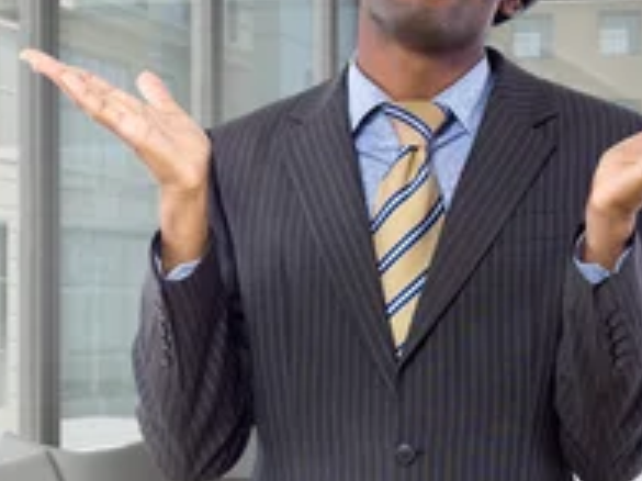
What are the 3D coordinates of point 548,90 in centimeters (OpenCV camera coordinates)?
(22, -14, 203)

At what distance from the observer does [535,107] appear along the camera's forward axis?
1.99 m

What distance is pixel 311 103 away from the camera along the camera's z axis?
2.05 metres

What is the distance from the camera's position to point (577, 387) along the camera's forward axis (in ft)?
6.06

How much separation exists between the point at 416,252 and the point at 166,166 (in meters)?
0.32

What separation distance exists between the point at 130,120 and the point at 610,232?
0.40m

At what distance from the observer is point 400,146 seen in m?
2.00

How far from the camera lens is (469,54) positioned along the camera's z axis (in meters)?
1.96

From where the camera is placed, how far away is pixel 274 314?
193 cm

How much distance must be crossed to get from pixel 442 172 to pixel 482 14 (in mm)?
156

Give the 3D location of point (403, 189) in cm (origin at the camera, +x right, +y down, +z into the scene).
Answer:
(8, -5, 197)

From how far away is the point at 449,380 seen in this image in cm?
188

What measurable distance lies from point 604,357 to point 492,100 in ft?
0.99

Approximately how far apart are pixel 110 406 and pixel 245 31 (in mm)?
1697

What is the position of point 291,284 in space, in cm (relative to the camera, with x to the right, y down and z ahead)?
(-3, 4, 193)

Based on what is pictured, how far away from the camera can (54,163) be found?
19.8 ft

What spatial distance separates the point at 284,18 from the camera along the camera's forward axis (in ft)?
26.8

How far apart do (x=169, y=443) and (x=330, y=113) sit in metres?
0.34
